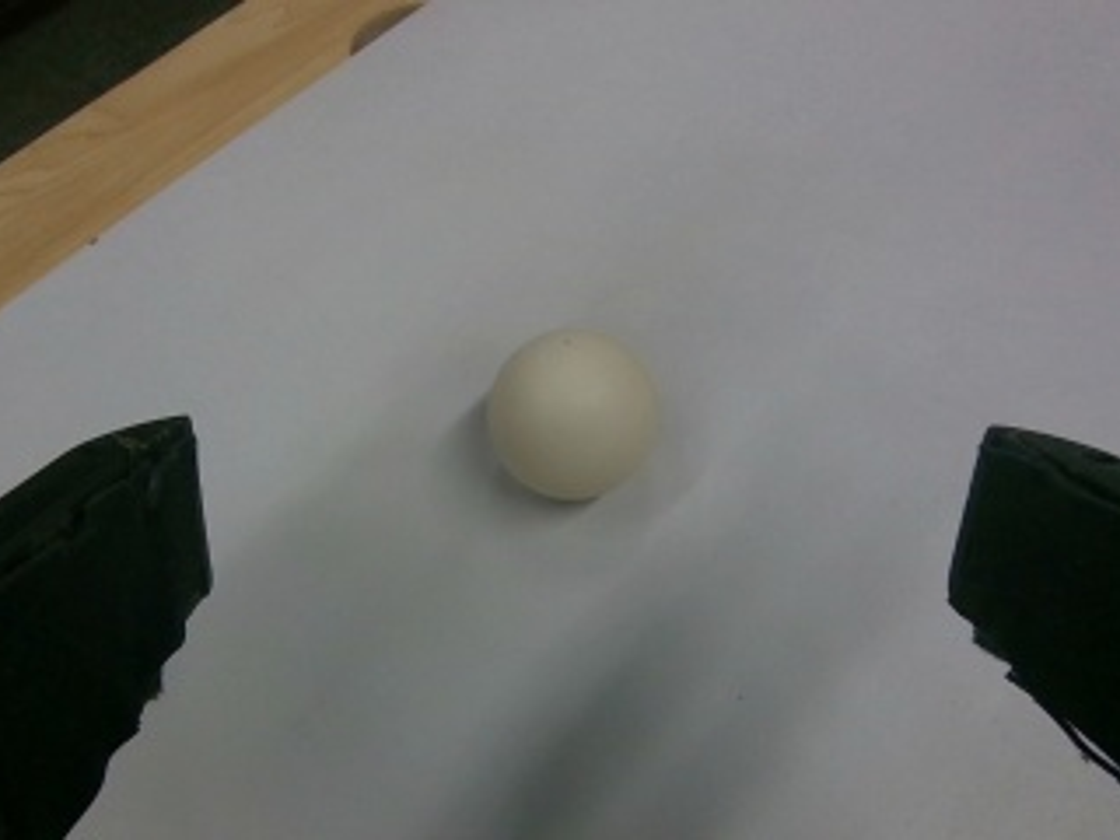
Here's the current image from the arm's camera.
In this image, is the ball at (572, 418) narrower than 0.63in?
no
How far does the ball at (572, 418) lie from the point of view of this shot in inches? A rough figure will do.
6in
